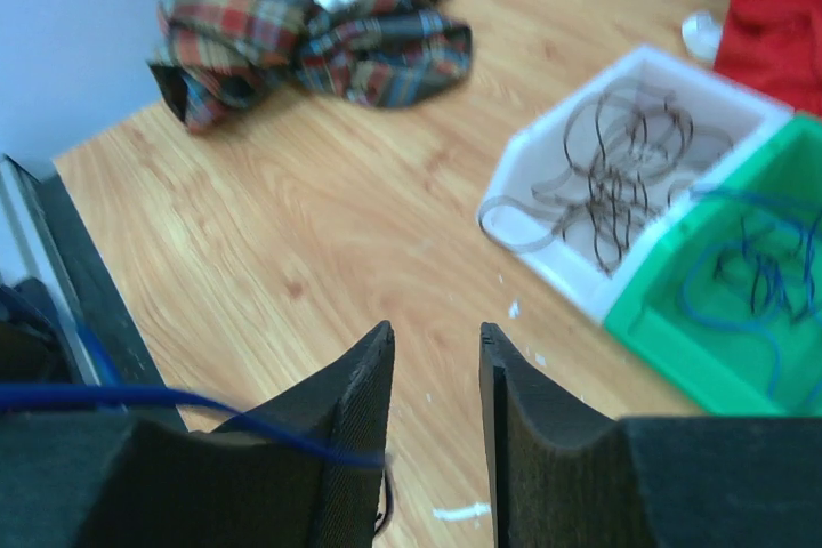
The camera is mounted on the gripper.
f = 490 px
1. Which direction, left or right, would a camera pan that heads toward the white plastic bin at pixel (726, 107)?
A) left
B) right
B) right
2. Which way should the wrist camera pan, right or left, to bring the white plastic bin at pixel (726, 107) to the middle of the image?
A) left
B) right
B) right
